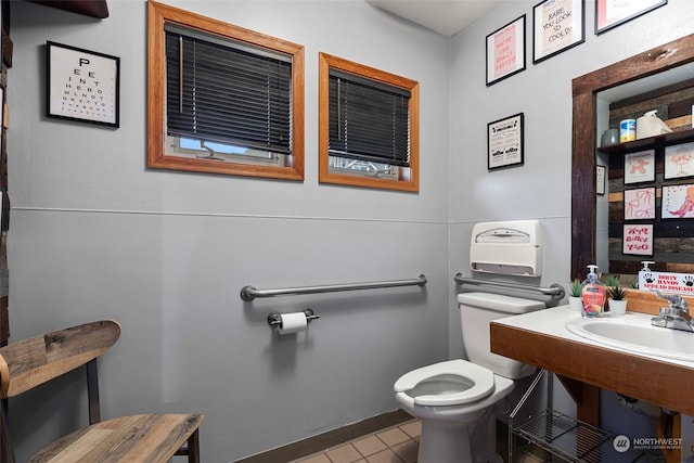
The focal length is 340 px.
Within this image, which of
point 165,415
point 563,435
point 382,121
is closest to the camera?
point 165,415

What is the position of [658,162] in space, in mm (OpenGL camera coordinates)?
(1234, 275, -1352)

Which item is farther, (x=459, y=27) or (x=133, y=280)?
(x=459, y=27)

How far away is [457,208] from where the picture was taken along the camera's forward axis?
2174 millimetres

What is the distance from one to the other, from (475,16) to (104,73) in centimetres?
195

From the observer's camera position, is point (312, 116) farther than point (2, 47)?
Yes

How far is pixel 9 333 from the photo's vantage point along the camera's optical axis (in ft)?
3.97

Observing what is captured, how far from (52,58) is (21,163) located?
40cm

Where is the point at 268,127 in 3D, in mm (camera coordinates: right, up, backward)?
(-390, 516, -1693)

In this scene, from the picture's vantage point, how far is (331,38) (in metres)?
1.82

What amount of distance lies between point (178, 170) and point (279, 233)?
1.72 ft

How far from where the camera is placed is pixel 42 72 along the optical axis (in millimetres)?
1251

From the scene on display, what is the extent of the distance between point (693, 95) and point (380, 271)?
1.50 metres

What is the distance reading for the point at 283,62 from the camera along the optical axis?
1713 millimetres

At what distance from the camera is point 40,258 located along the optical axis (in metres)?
1.25

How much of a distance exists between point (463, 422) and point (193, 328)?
1202 millimetres

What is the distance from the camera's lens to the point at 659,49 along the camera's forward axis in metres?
1.32

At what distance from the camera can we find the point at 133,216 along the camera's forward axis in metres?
1.40

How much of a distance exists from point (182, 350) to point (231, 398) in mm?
322

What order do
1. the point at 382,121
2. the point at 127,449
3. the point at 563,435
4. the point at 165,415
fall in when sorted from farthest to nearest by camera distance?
the point at 382,121, the point at 563,435, the point at 165,415, the point at 127,449

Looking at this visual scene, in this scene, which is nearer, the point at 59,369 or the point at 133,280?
the point at 59,369

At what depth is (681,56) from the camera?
1271 mm

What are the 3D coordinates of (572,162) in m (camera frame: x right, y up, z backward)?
(1.04, 0.32, -1.58)
